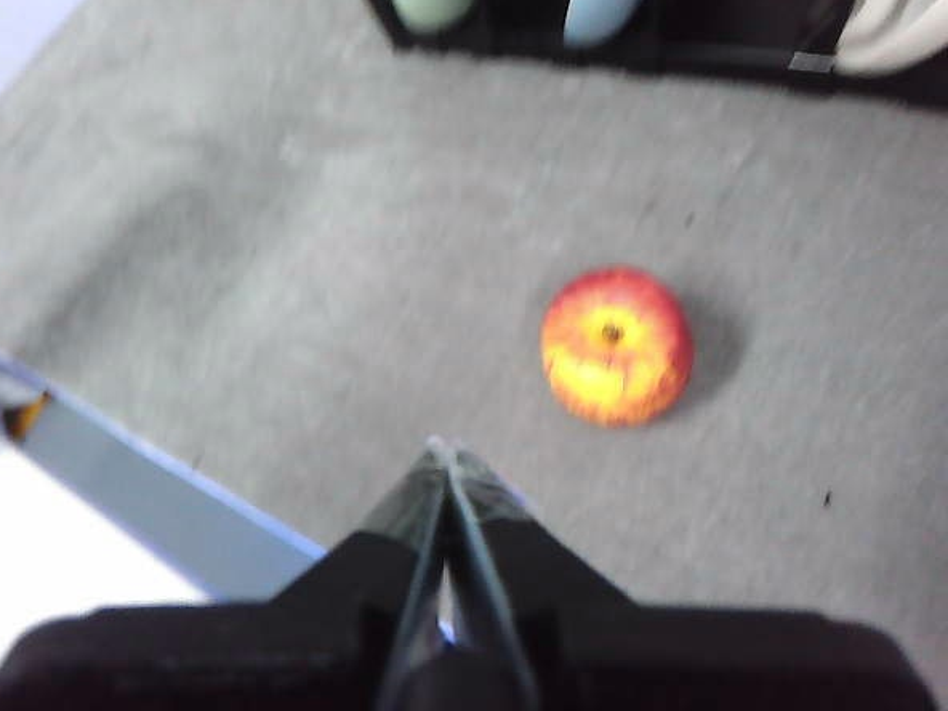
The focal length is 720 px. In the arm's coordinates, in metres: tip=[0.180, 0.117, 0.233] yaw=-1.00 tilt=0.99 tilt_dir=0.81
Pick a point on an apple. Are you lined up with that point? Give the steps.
Apple: pixel (618, 349)
Where the gripper would land, going straight down: (616, 656)
Error right in the picture ≈ 0.022 m
Error up in the picture ≈ 0.113 m
Picture right, in the arm's axes = (cos(yaw), sin(yaw)) = (cos(-1.00), sin(-1.00)) = (0.540, -0.841)
Picture up, in the arm's axes = (-sin(yaw), cos(yaw)) = (0.841, 0.540)
Move = error right × picture right + error up × picture up = 0.022 × (0.540, -0.841) + 0.113 × (0.841, 0.540) = (0.107, 0.043) m
Target = tip + move = (0.180, 0.117) + (0.107, 0.043) = (0.287, 0.160) m
Distance to move = √(0.107² + 0.043²) = 0.115 m
Lined up (within 0.02 m)? 0.115 ≥ 0.02, so no
